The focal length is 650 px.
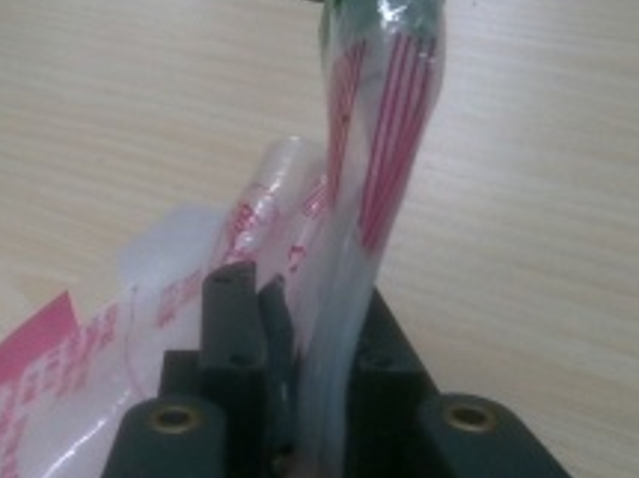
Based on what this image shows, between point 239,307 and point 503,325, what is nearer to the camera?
point 239,307

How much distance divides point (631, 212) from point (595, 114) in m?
0.061

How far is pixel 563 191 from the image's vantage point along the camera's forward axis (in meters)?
0.261

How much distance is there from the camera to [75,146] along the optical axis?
27.4cm

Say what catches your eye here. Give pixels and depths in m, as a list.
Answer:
- bag (372, 123): 0.079 m

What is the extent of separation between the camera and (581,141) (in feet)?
0.932

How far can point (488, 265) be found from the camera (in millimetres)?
233

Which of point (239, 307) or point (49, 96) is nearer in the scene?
point (239, 307)

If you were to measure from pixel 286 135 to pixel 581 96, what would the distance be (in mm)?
131

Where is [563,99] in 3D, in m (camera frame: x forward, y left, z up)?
(0.304, -0.104, 0.061)

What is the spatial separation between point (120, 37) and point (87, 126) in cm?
8.2

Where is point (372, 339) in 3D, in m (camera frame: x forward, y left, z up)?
(0.082, -0.006, -0.013)

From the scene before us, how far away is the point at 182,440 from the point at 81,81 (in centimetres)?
28.7

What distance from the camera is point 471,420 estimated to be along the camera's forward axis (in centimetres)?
7.3

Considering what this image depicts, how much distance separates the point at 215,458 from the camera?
2.41 inches

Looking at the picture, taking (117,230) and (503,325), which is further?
(117,230)

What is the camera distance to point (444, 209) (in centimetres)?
25.2

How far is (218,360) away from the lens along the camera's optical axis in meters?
0.075
